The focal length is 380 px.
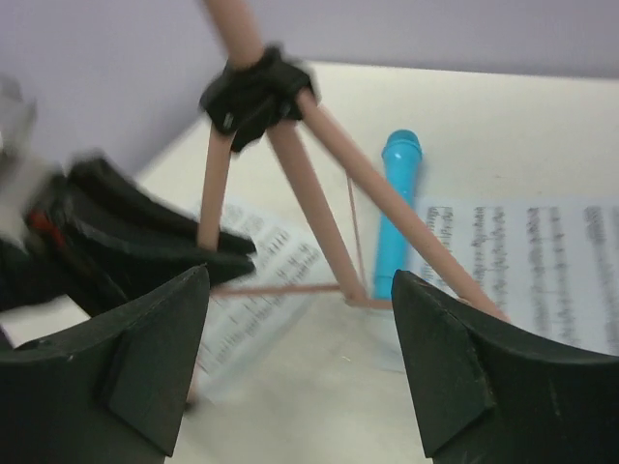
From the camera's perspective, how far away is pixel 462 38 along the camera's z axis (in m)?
0.57

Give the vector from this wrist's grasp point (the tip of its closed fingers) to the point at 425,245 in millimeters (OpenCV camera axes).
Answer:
(71, -10, 72)

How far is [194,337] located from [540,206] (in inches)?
15.97

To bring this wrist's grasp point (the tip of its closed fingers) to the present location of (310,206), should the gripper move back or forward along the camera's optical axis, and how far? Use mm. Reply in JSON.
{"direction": "forward", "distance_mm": 112}

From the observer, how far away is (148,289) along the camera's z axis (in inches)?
9.67

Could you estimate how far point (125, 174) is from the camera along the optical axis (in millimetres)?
754

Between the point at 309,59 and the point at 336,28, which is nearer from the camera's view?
the point at 336,28

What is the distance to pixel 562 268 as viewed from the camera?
0.36 metres

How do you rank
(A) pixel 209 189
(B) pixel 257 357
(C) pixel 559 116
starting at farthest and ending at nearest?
(C) pixel 559 116, (B) pixel 257 357, (A) pixel 209 189

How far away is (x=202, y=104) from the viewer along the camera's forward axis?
19.8cm

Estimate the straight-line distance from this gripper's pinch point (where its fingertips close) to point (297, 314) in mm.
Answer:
274

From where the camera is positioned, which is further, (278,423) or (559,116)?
(559,116)

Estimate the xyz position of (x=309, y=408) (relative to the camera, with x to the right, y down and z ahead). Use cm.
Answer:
(0.2, 16.2, 34.6)

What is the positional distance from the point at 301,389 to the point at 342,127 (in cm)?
41.3

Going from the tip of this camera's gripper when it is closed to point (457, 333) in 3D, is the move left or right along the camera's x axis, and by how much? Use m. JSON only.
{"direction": "right", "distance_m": 0.038}

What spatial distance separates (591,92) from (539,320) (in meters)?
0.35

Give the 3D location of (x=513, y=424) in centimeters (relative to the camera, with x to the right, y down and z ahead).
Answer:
(3.6, 3.4, 6.6)

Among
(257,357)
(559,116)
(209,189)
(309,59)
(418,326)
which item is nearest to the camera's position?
(418,326)

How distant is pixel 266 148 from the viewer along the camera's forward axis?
2.115 ft

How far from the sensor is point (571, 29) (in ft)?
1.57

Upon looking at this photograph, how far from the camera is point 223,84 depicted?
19.3cm

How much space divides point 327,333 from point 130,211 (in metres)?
0.23

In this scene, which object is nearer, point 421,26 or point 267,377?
point 267,377

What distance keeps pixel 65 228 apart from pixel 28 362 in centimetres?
17.0

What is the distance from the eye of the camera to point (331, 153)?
0.674 ft

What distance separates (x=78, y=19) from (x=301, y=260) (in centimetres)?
55.5

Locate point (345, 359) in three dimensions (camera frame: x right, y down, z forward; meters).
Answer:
(0.037, 0.123, 0.365)
